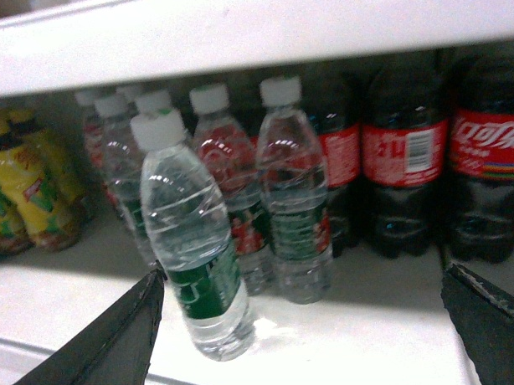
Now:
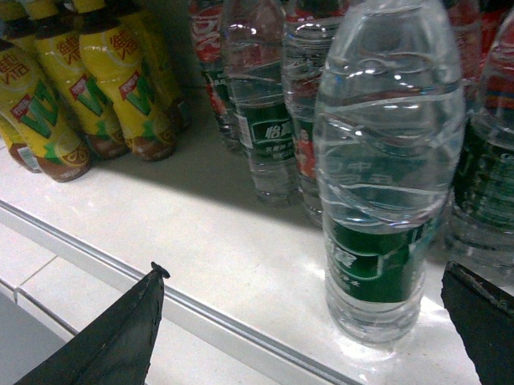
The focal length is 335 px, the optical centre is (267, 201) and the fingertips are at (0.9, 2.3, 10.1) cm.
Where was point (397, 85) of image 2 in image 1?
[179, 193]
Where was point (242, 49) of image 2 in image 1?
[116, 163]
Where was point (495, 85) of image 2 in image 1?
[262, 179]
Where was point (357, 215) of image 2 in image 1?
[178, 263]
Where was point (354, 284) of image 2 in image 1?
[188, 308]
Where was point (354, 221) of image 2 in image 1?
[177, 267]
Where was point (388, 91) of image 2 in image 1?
[175, 196]
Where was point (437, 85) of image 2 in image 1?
[199, 188]
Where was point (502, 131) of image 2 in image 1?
[273, 203]
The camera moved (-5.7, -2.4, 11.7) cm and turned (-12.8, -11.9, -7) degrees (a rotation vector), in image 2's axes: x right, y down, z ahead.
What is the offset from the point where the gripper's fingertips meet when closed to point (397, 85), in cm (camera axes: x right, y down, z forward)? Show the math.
Same point in image 1: (179, 193)
Lens distortion: small
With the camera's turn undone = (179, 193) rotated by (12.8, 11.9, 7) degrees = (255, 111)
Shift in x = 255 - 397 = -142 px
Pixels from centre = 255 - 267 = -12 px
Depth = (focal length * move right - pixels from centre * move ahead) / shift = (335 * (-5.7) - (-12) * 11.7) / (-142) = (-1909.5 - (-140.4)) / (-142) = -1769.1 / (-142) = 12.5 cm
Right of the camera = (x - centre x) * depth / focal length = (397 - 267) * 12.5 / 335 = 4.9 cm
Down from the camera = (y - centre y) * depth / focal length = (85 - 201) * 12.5 / 335 = -4.3 cm
Offset = (right, down, depth) - fingertips = (4.9, -4.3, 12.5) - (0.9, 2.3, 10.1) = (4.0, -6.6, 2.4) cm
Would closing now pinch that exact spot? no
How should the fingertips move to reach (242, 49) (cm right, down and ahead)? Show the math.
Same point in image 1: (116, 163)
Lens distortion: small
With the camera's turn undone = (116, 163) rotated by (12.8, 11.9, 7) degrees = (198, 75)
Shift in x = 198 - 242 = -44 px
Pixels from centre = 198 - 267 = -69 px
Depth = (focal length * move right - pixels from centre * move ahead) / shift = (335 * (-5.7) - (-69) * 11.7) / (-44) = (-1909.5 - (-807.3)) / (-44) = -1102.2 / (-44) = 25.1 cm
Right of the camera = (x - centre x) * depth / focal length = (242 - 267) * 25.1 / 335 = -1.9 cm
Down from the camera = (y - centre y) * depth / focal length = (49 - 201) * 25.1 / 335 = -11.4 cm
Offset = (right, down, depth) - fingertips = (-1.9, -11.4, 25.1) - (0.9, 2.3, 10.1) = (-2.8, -13.7, 15.0) cm
Would closing now pinch that exact spot? no
